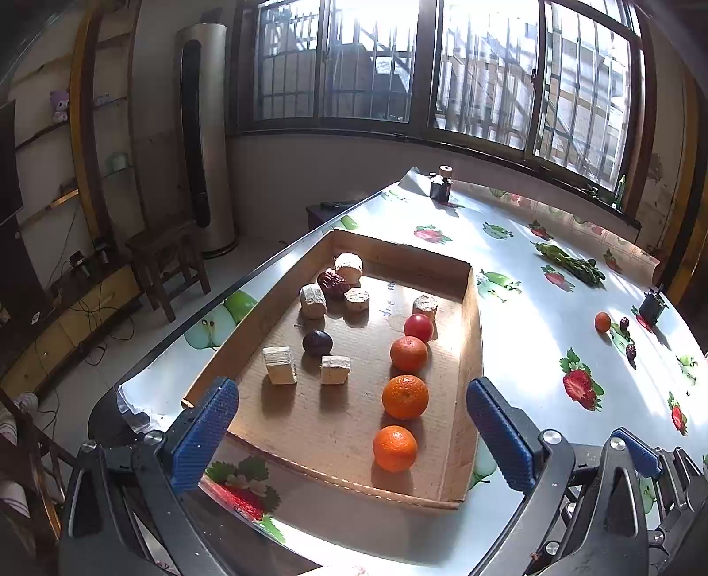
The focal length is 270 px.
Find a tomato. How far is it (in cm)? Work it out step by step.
Position in the image: (419, 327)
Endpoints: (405, 321), (433, 331)
Apparent size = sqrt((433 - 405)**2 + (331 - 321)**2) = 30 px
Physical size ~ 2.9 cm
Depth = focal length * physical size / apparent size = 270 * 2.9 / 30 = 26.1 cm
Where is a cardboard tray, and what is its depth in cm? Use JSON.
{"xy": [318, 430], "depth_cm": 19.2}
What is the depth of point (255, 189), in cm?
177.8
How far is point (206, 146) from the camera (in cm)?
136.4
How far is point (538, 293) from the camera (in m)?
0.364
